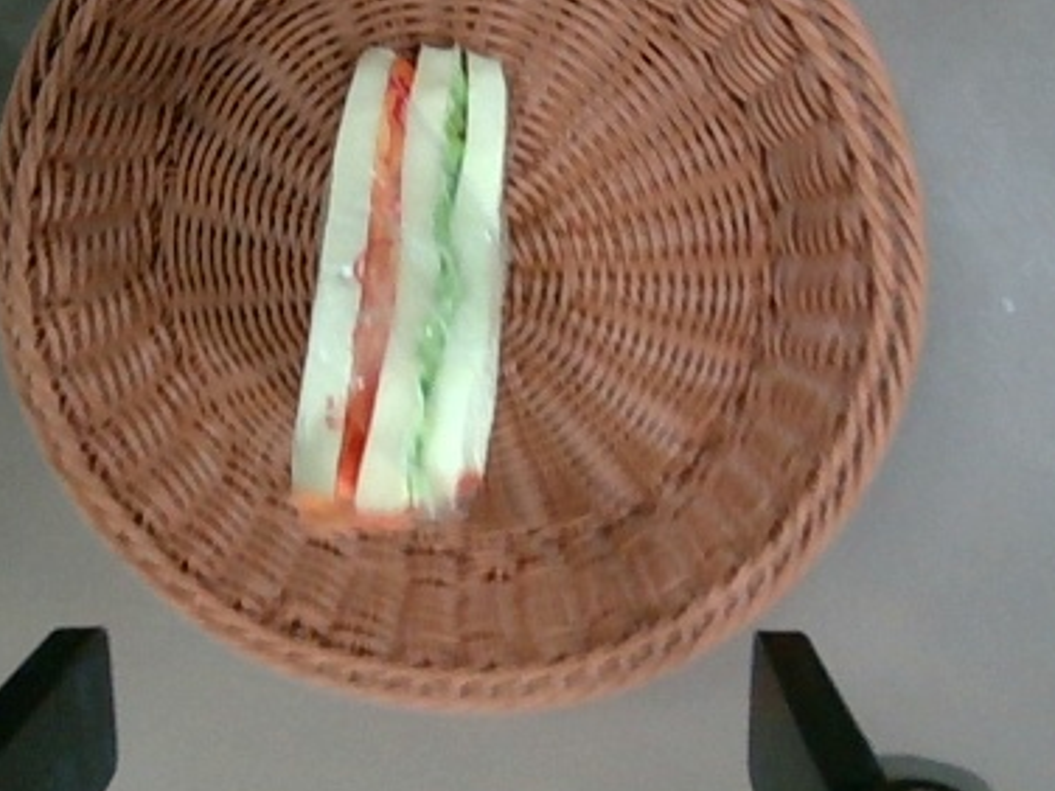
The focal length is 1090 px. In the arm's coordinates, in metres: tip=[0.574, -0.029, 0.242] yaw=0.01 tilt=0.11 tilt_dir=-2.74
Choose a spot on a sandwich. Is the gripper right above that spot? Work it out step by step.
Sandwich: at (411, 287)
Spot straight below the gripper: (545, 317)
Offset right in the picture: about -0.033 m
Offset up in the picture: about 0.025 m
Picture right, in the arm's axes = (cos(yaw), sin(yaw)) = (cos(0.01), sin(0.01)) = (1.000, 0.010)
Picture up, in the arm's axes = (-sin(yaw), cos(yaw)) = (-0.010, 1.000)
Move = offset right * picture right + offset up * picture up = -0.033 * (1.000, 0.010) + 0.025 * (-0.010, 1.000) = (-0.033, 0.025) m
New position = tip + move = (0.574, -0.029) + (-0.033, 0.025) = (0.541, -0.004) m
Distance to move = sqrt((-0.033)^2 + 0.025^2) = 0.041 m
Lined up (within 0.02 m)? 0.041 >= 0.02, so no
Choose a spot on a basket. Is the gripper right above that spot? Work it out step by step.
Basket: at (742, 175)
Spot straight below the gripper: (545, 317)
Offset right in the picture: about 0.066 m
Offset up in the picture: about 0.049 m
Picture right, in the arm's axes = (cos(yaw), sin(yaw)) = (cos(0.01), sin(0.01)) = (1.000, 0.010)
Picture up, in the arm's axes = (-sin(yaw), cos(yaw)) = (-0.010, 1.000)
Move = offset right * picture right + offset up * picture up = 0.066 * (1.000, 0.010) + 0.049 * (-0.010, 1.000) = (0.066, 0.050) m
New position = tip + move = (0.574, -0.029) + (0.066, 0.050) = (0.640, 0.021) m
Distance to move = sqrt(0.066^2 + 0.050^2) = 0.083 m
Lined up (within 0.02 m)? 0.083 >= 0.02, so no
